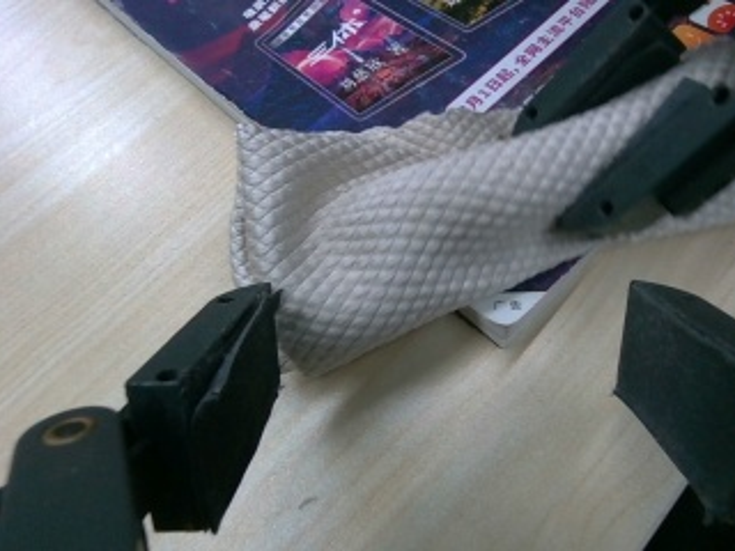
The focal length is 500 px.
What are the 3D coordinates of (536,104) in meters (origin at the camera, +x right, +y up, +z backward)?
(0.039, 0.039, -0.111)

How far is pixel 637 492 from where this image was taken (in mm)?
101

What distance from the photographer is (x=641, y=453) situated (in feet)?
0.339

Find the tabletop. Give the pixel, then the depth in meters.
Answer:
(60, 196), 0.175 meters

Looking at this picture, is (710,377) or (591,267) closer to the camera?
(710,377)

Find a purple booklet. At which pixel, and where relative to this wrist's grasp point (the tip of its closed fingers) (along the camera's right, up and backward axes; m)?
[384,58], offset (-0.014, 0.078, -0.049)

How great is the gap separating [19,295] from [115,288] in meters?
0.032

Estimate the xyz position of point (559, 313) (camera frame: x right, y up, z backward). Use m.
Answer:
(0.048, -0.009, -0.120)

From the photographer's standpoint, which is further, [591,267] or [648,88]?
[591,267]

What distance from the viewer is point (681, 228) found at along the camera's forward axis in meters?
0.118

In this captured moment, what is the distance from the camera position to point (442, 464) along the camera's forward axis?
0.112 m

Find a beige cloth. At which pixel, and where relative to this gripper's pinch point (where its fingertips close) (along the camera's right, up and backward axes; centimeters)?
[430,216], offset (-0.7, 1.9, 1.2)

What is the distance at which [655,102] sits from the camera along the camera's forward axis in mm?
93

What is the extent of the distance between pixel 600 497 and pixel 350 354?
0.062 meters

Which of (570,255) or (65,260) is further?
(65,260)

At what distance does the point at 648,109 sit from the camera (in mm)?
93

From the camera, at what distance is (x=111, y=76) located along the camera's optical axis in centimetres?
19.7

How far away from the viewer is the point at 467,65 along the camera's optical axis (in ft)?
0.500

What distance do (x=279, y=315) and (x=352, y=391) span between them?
0.131 ft

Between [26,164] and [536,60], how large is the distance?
0.580 ft
